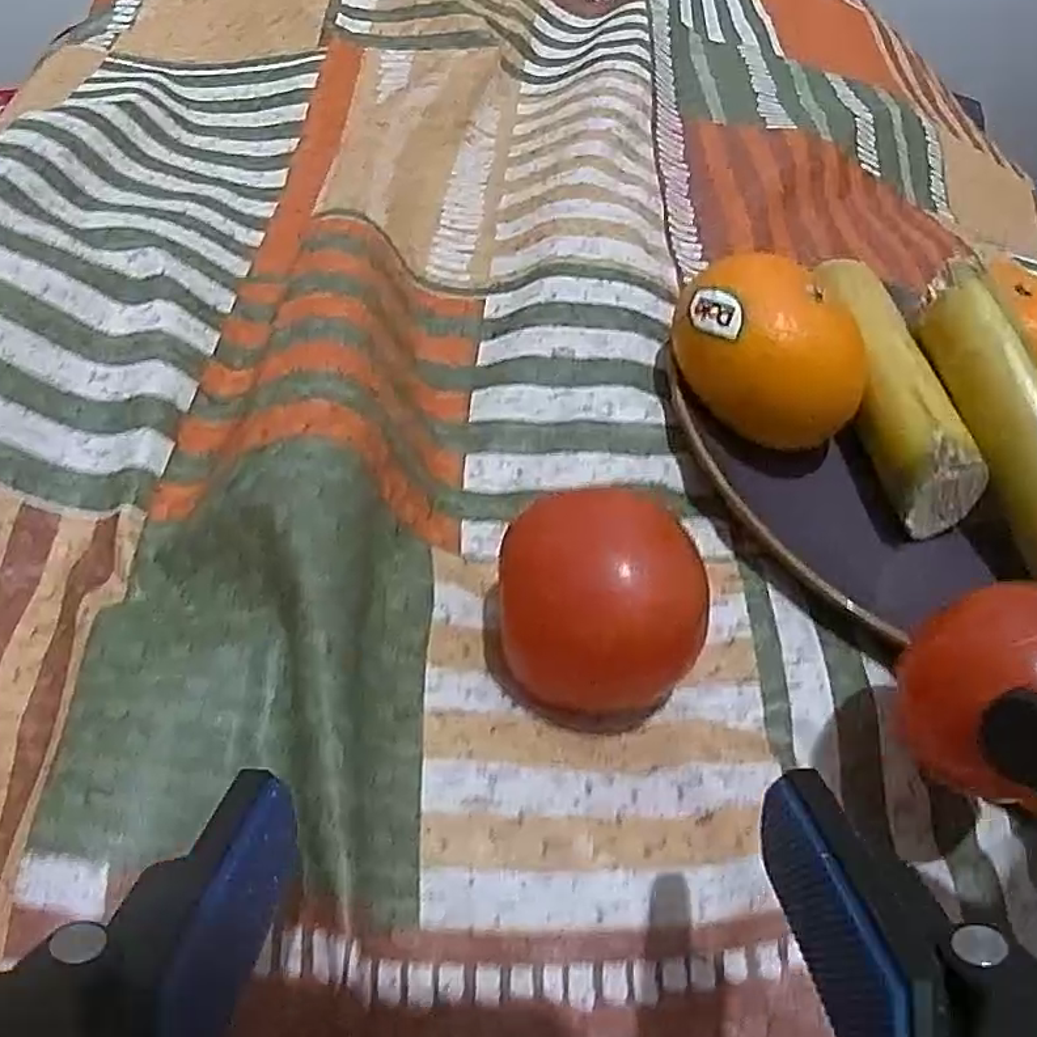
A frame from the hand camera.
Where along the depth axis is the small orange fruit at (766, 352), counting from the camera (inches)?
About 8.2 in
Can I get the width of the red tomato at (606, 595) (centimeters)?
About 4.5 cm
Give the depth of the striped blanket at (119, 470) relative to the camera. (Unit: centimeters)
About 19.9 cm
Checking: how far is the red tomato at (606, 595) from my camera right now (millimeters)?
About 163 mm
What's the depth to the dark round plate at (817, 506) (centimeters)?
About 23.3 cm
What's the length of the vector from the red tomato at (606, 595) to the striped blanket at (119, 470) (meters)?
About 0.138 m
